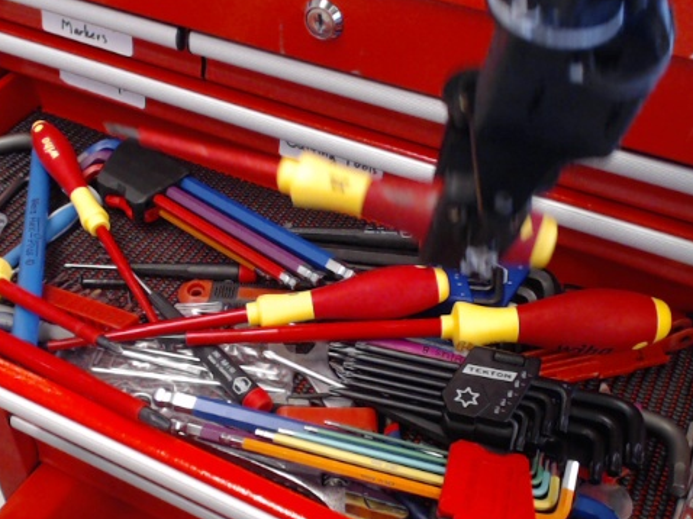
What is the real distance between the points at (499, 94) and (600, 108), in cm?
3.1
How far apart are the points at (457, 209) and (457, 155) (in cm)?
5.9
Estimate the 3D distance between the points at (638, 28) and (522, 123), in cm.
4.4
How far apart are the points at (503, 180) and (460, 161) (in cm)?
7.4
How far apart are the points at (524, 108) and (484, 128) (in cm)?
1.4
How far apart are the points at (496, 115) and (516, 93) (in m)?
0.011
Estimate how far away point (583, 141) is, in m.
0.280
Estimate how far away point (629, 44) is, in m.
0.247
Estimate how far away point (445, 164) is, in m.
0.346
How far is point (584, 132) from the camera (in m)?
0.276
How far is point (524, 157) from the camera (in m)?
0.277
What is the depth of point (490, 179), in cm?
27.1
